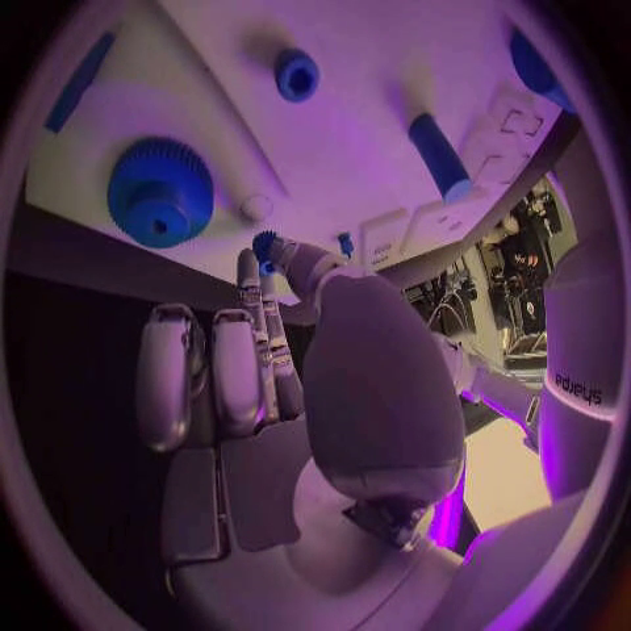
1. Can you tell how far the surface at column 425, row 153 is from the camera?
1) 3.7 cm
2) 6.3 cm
2) 6.3 cm
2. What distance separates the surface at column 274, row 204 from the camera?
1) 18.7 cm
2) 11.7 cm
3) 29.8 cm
2) 11.7 cm
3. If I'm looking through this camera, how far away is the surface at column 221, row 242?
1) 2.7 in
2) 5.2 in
2) 5.2 in
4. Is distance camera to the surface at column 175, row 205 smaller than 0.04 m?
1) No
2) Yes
1) No
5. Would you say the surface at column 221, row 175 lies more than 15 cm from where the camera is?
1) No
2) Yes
1) No
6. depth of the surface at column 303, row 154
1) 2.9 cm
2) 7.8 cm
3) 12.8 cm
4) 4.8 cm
2) 7.8 cm
